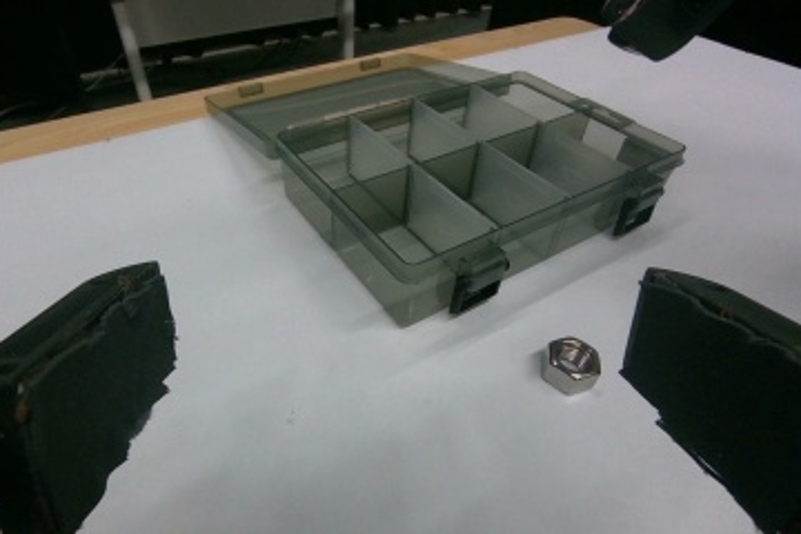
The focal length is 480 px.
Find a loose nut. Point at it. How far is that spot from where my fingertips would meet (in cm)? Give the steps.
Where the fingertips would meet: pixel (392, 299), depth ≈ 11.4 cm
Loose nut: pixel (572, 366), depth ≈ 19.7 cm
Forward = object depth - fingertip depth = 19.7 - 11.4 = 8.3 cm
Right of the fingertips ≈ 8.1 cm
Down from the fingertips ≈ 3.3 cm
Straight-line distance = sqrt(forward^2 + right^2 + down^2) = sqrt(8.3^2 + 8.1^2 + 3.3^2) = 12.1 cm
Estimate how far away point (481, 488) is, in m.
0.172
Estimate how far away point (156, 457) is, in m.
0.180
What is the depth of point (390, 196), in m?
0.258
